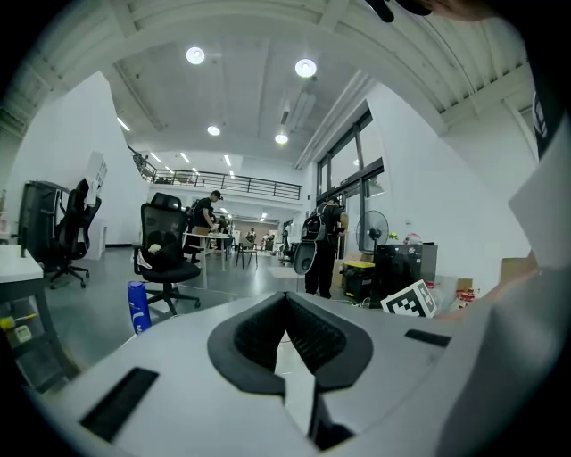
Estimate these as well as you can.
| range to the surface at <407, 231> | 1.73 m |
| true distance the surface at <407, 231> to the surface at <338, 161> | 3.65 m |
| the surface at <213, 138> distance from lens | 5.63 m |
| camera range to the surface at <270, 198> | 6.29 m |
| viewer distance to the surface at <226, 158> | 6.35 m |
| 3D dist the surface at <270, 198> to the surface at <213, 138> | 4.25 m |
